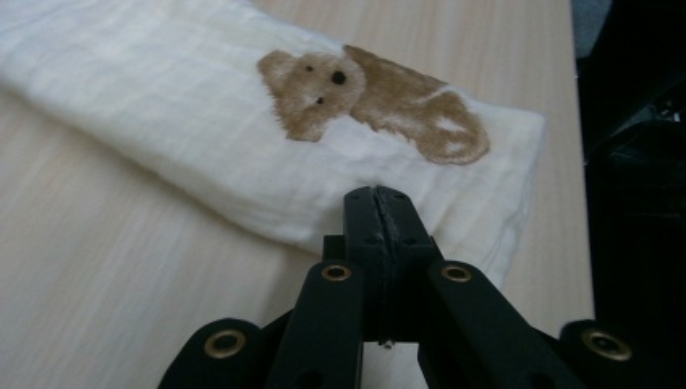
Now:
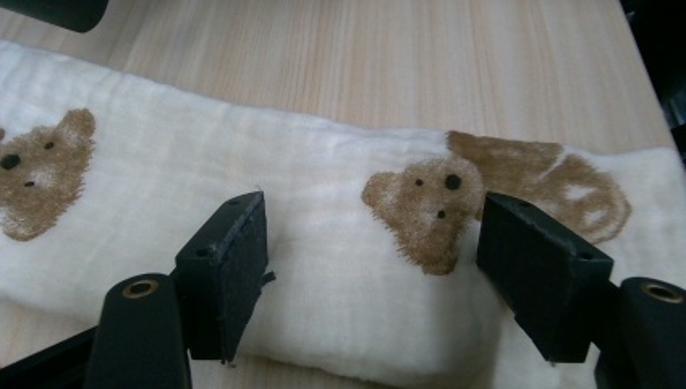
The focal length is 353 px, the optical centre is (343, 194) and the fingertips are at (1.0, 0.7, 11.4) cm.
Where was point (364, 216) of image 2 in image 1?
[254, 78]
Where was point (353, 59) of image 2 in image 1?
out of view
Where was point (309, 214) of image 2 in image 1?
[211, 60]
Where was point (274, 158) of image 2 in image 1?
[198, 9]
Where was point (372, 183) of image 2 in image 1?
[270, 56]
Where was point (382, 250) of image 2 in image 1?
[260, 107]
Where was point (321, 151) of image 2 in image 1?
[238, 17]
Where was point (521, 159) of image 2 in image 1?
[405, 78]
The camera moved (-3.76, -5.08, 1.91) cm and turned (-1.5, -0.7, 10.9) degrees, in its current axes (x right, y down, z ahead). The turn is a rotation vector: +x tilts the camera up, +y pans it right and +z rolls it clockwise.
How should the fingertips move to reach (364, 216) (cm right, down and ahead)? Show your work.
Same point in image 1: (254, 78)
Lens distortion: small
With the camera's turn undone = (254, 78) rotated by (1.5, 0.7, -10.9) degrees = (237, 87)
Disparity in y = 87 - 216 = -129 px
Pixels from centre = 87 - 194 = -107 px
Depth = (focal length * move down - pixels from centre * move ahead) / disparity = (353 * (-5.08) - (-107) * 1.91) / (-129) = (-1793.24 - (-204.37)) / (-129) = -1588.87 / (-129) = 12.3 cm
Right of the camera = (x - centre x) * depth / focal length = (364 - 343) * 12.3 / 353 = 0.7 cm
Down from the camera = (y - centre y) * depth / focal length = (216 - 194) * 12.3 / 353 = 0.8 cm
From the fingertips = (right, down, depth) - fingertips = (0.7, 0.8, 12.3) - (1.0, 0.7, 11.4) = (-0.3, 0.1, 0.9) cm
Between the fingers? maybe
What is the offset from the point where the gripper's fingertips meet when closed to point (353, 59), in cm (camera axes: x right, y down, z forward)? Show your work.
Same point in image 1: out of view, so can't triangulate
Depth: about 14.7 cm
Right of the camera = (x - centre x) * depth / focal length = (353 - 343) * 14.7 / 353 = 0.4 cm
Down from the camera = (y - centre y) * depth / focal length = (59 - 194) * 14.7 / 353 = -5.6 cm
From the fingertips = (right, down, depth) - fingertips = (0.4, -5.6, 14.7) - (1.0, 0.7, 11.4) = (-0.6, -6.3, 3.3) cm
Between the fingers? no
